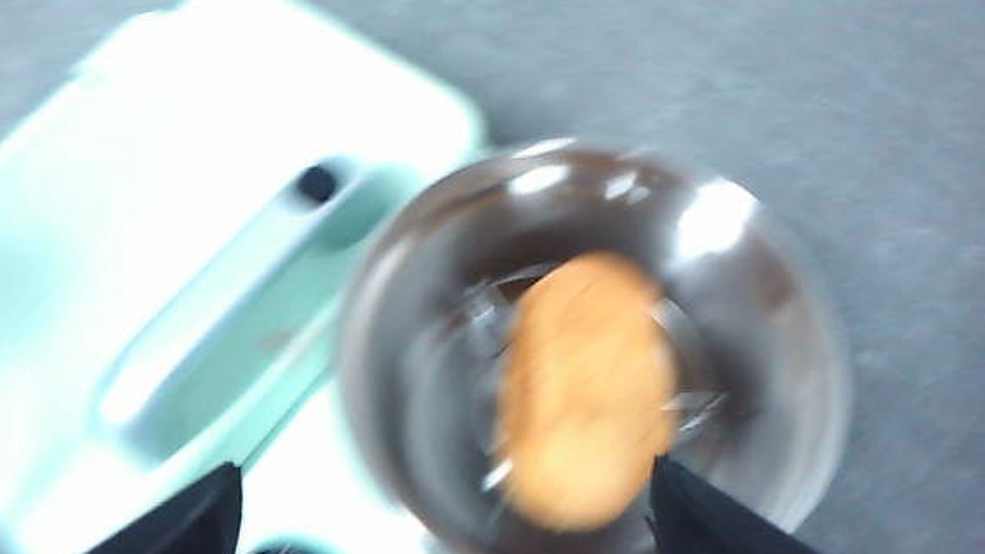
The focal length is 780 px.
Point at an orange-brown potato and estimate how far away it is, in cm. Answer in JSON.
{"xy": [589, 379], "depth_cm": 24.3}
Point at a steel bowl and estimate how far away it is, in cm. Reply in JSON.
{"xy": [754, 336], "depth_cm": 26.4}
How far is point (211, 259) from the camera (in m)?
0.27
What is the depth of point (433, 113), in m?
0.34
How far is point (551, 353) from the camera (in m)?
0.25
